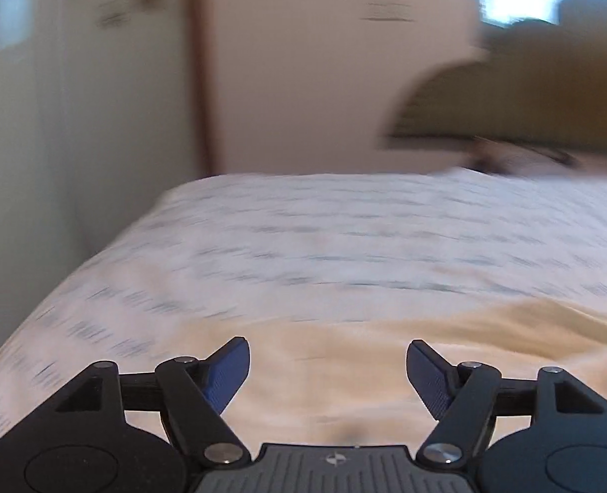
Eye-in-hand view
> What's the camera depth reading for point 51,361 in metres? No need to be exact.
Roughly 0.28 metres
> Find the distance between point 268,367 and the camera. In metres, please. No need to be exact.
Roughly 0.29 metres
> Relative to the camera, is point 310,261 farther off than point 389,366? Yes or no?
Yes
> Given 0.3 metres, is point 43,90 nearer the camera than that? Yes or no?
No
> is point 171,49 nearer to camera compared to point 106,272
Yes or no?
No
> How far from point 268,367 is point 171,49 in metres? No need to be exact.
Roughly 1.37 metres
